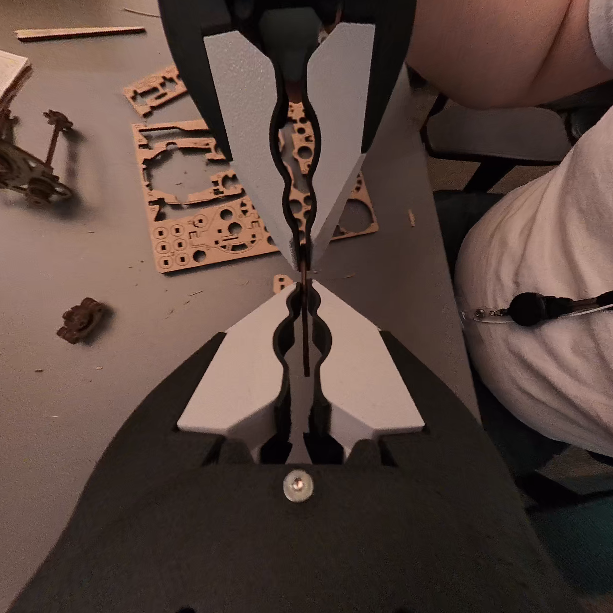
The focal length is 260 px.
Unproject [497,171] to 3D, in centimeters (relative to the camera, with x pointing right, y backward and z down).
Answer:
(33.3, -44.8, -23.4)

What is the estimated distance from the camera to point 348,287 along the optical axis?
211 millimetres

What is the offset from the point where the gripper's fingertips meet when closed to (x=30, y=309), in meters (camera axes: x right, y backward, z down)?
(-0.197, -0.032, 0.017)

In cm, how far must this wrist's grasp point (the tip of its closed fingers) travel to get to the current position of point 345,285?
6.7

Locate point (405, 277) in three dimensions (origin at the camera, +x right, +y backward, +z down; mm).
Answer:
(84, -217, -25)

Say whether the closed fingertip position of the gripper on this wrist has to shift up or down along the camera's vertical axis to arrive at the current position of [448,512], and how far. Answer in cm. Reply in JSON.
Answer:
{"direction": "down", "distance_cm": 5.1}

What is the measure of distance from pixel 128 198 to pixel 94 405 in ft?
0.52

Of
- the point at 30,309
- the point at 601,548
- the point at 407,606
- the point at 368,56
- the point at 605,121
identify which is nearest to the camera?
the point at 407,606

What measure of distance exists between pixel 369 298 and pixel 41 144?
0.29 m

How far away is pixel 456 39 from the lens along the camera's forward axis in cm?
21.3

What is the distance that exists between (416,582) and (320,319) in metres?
0.07

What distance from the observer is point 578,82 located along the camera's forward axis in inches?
9.29

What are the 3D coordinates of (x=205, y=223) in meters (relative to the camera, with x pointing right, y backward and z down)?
(-0.080, -0.204, -0.066)

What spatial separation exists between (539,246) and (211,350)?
0.30 m

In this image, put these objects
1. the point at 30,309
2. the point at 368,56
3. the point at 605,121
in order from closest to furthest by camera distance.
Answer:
the point at 368,56, the point at 30,309, the point at 605,121

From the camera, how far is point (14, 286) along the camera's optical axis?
186 mm

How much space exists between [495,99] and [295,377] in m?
0.34

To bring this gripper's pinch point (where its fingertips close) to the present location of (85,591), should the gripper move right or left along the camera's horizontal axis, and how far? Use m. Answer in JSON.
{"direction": "left", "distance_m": 0.033}

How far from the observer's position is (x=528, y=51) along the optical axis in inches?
8.76

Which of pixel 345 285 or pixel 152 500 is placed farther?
pixel 345 285

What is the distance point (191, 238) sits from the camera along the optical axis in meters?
0.20

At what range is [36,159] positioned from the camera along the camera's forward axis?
0.570 ft

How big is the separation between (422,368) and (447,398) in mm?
11

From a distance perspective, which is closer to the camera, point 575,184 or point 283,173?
point 283,173

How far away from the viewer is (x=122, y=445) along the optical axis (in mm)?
61

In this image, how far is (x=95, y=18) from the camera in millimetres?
235
